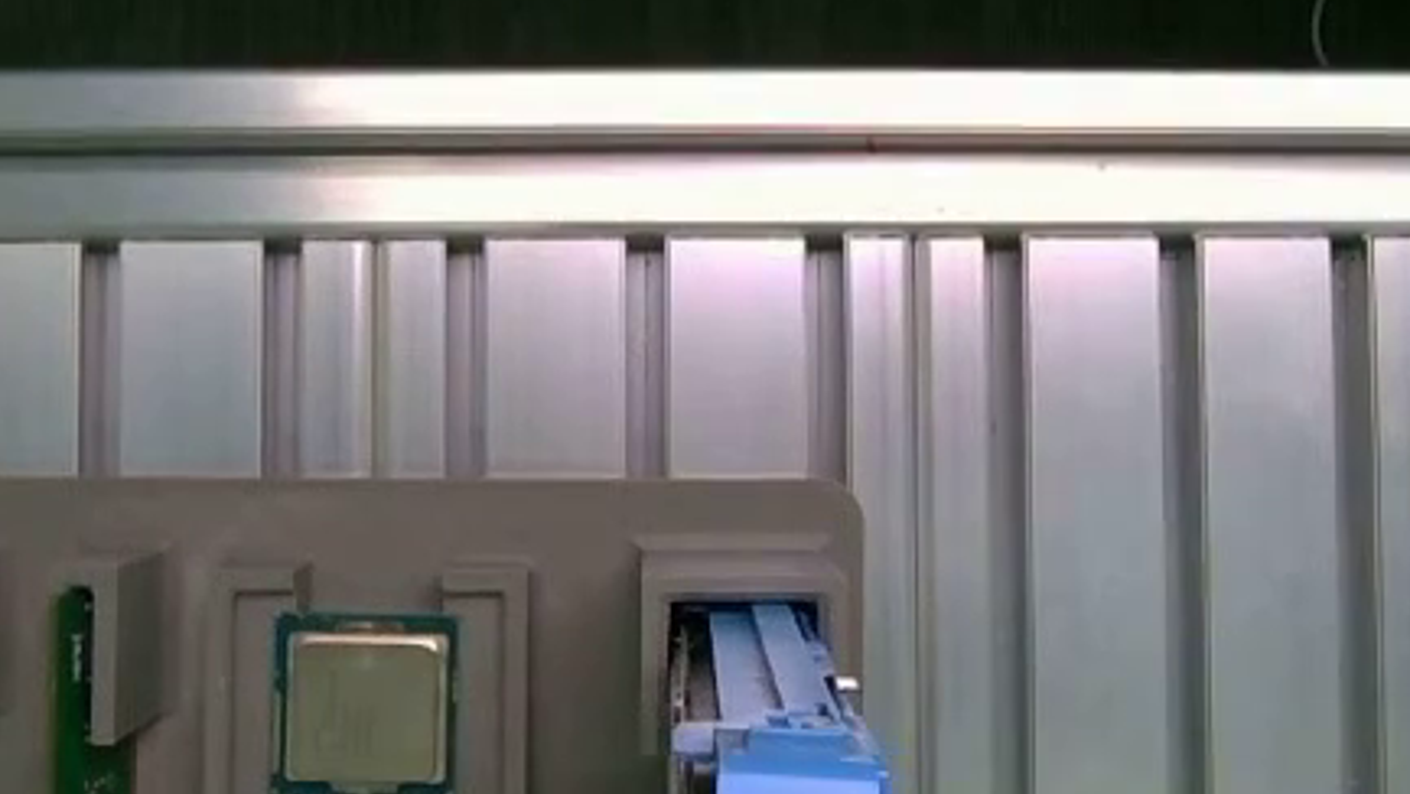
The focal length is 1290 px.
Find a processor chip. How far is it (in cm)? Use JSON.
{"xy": [366, 684], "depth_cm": 25.6}
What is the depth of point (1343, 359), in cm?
29.0
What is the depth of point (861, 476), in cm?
28.3
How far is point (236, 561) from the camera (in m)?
0.27
